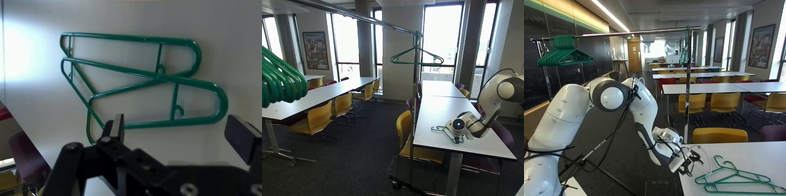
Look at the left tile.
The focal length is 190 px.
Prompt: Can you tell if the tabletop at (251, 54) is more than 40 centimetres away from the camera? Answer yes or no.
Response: no

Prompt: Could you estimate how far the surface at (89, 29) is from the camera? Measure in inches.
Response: 15.7 inches

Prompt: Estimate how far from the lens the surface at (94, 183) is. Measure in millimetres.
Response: 421 millimetres

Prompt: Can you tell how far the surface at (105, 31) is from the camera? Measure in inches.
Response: 13.9 inches

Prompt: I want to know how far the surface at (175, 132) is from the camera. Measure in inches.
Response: 9.7 inches

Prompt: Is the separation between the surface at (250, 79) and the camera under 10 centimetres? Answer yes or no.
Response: no

